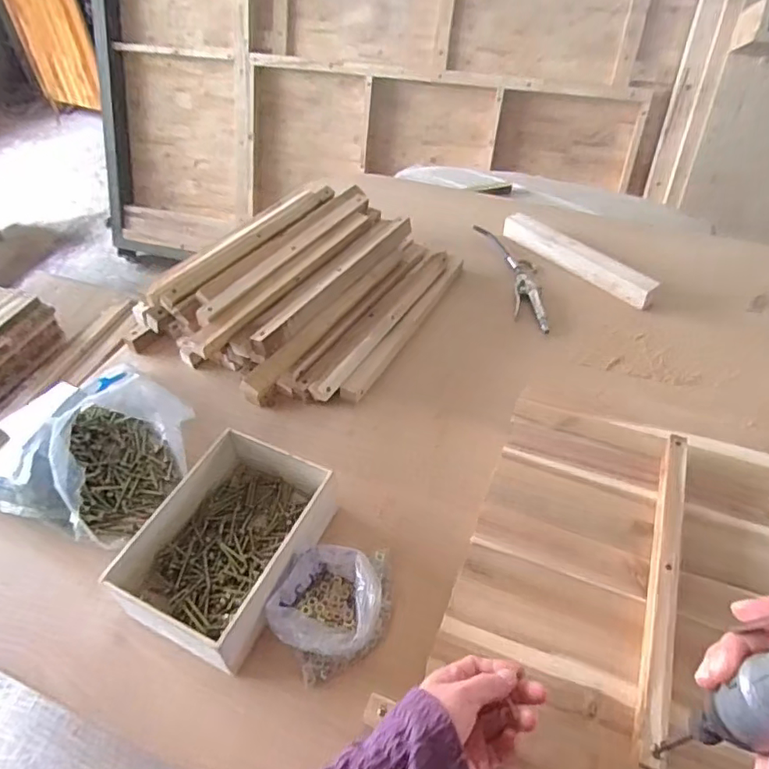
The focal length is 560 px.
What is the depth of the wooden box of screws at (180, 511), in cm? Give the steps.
Edge pixels: (281, 448), (163, 637)
Real span ≈ 22.2 cm
Apparent span = √((281 − 163)² + (637 − 448)²) = 223 px
Depth = focal length × real span / apparent span = 560 × 22.2 / 223 = 55.7 cm
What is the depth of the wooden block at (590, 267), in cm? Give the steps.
Edge pixels: (503, 222), (652, 298)
Real span ≈ 27.3 cm
Apparent span = √((652 − 503)² + (298 − 222)²) = 167 px
Depth = focal length × real span / apparent span = 560 × 27.3 / 167 = 91.5 cm
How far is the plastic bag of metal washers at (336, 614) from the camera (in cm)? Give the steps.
Edge pixels: (322, 544), (322, 682)
Real span ≈ 13.1 cm
Apparent span = 682 − 544 = 138 px
Depth = focal length × real span / apparent span = 560 × 13.1 / 138 = 53.2 cm
